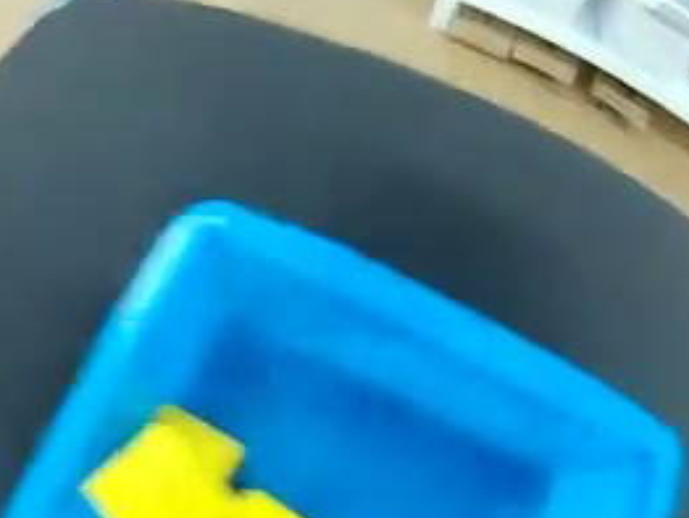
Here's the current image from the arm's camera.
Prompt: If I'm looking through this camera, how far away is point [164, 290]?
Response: From the viewpoint of this photo, point [164, 290] is 0.145 meters away.

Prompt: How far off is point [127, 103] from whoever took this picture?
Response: Along the camera's viewing axis, point [127, 103] is 0.256 meters out.

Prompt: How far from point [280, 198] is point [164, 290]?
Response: The straight-line distance between point [164, 290] and point [280, 198] is 0.105 meters.

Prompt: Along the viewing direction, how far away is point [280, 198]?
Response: Relative to the camera, point [280, 198] sits at a depth of 0.242 meters.

